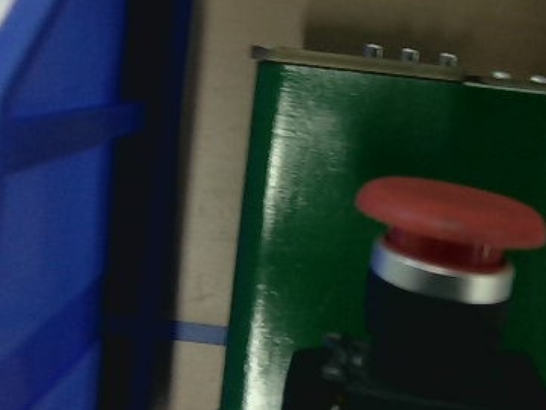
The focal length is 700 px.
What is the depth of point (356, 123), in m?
0.267
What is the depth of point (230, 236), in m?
0.343
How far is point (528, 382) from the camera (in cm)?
14.1
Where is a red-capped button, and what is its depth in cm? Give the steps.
Position in the image: (448, 224)
Edges: (356, 201), (539, 247)
Size in pixels = sqrt((539 - 356)^2 + (247 - 201)^2) = 189 px
Actual size: about 4.2 cm
Depth = focal length * actual size / size in pixels = 700 * 4.2 / 189 = 15.6 cm
